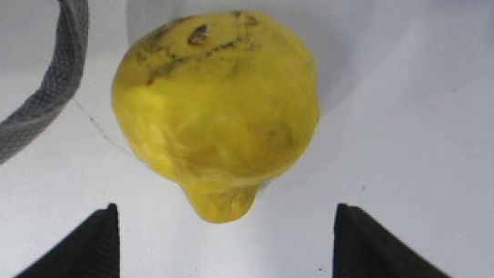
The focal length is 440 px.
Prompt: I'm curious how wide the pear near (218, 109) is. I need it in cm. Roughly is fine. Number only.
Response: 7

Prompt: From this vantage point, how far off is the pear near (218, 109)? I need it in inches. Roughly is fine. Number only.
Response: 5

